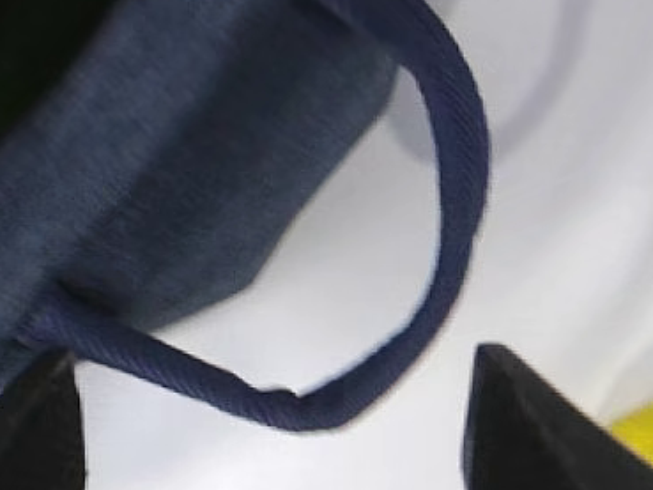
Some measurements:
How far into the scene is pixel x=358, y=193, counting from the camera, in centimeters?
36.9 centimeters or so.
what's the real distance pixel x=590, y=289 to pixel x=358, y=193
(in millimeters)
roughly 102 millimeters
